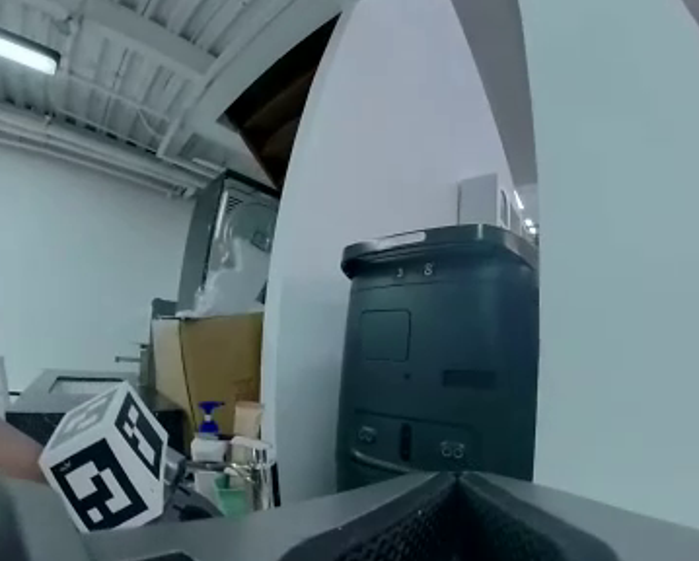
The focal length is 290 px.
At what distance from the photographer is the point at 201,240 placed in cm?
181.4

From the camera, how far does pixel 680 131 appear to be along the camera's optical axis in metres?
0.140

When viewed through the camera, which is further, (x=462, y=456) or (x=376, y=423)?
(x=376, y=423)

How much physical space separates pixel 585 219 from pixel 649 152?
8.8cm

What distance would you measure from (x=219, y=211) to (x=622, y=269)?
190.1cm

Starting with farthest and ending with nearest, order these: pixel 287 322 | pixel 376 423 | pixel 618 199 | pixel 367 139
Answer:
pixel 367 139 → pixel 287 322 → pixel 376 423 → pixel 618 199

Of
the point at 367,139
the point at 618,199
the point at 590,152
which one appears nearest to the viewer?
the point at 618,199

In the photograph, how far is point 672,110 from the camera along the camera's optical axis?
146 mm

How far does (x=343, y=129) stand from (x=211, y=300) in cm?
108.8

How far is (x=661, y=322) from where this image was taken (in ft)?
0.434

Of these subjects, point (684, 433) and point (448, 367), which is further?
point (448, 367)

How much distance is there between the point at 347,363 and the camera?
0.808 meters

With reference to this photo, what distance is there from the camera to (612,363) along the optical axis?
153 mm

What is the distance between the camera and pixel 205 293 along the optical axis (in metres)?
1.639

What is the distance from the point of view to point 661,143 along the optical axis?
152 millimetres

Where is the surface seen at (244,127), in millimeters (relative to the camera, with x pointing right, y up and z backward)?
(-928, 1269, -2508)

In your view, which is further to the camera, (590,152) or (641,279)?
(590,152)

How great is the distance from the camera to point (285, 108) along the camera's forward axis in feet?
7.340

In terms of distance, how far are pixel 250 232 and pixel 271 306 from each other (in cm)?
105.6

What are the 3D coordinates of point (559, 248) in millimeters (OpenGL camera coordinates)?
(169, 33, -203)

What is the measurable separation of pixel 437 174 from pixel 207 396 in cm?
161.5

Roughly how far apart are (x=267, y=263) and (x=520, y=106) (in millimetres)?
3529

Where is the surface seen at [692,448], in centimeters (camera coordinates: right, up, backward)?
(23.3, -11.5, -9.0)
